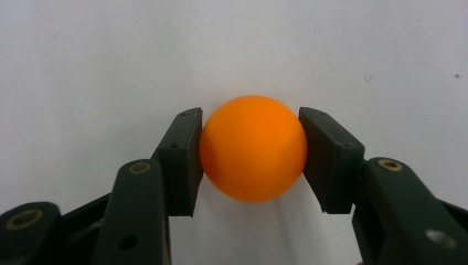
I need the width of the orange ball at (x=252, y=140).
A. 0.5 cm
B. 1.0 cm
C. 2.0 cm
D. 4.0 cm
D. 4.0 cm
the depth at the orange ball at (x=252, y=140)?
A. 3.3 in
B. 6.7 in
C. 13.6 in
A. 3.3 in
